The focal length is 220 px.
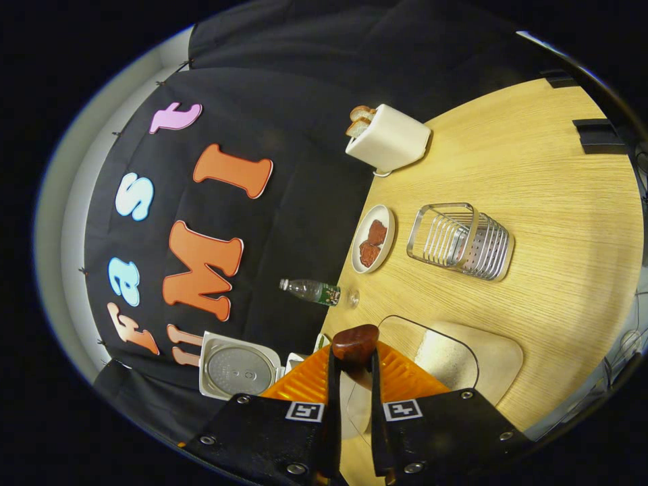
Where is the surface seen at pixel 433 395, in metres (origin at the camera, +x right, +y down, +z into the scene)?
(0.040, 0.068, 0.056)

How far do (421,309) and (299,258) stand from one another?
1.750ft

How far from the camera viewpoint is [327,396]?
0.07 meters

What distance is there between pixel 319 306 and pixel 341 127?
31.96 inches

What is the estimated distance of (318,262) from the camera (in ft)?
2.65

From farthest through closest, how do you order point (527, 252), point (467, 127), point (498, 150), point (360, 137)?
point (360, 137), point (467, 127), point (498, 150), point (527, 252)

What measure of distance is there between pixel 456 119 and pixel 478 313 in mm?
447

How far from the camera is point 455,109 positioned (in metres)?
0.34

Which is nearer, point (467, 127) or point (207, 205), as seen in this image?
point (467, 127)

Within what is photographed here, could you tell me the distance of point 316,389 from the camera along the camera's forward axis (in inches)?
2.96

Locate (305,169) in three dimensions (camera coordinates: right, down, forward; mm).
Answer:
(-73, -305, 748)

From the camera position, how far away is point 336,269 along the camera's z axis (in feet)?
2.70

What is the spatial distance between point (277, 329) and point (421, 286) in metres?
0.67

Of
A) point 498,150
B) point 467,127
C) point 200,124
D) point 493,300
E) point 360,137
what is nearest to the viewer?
point 493,300

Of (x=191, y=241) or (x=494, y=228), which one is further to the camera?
(x=191, y=241)

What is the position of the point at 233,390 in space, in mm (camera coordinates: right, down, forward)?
(-265, 447, 417)

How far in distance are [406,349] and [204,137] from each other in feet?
3.21

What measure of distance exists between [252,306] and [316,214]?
0.47 meters

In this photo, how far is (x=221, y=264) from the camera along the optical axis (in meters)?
0.73

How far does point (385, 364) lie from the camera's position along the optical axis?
0.306 feet

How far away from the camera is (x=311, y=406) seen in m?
0.06

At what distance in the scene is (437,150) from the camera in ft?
1.31

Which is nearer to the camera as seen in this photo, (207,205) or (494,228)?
(494,228)
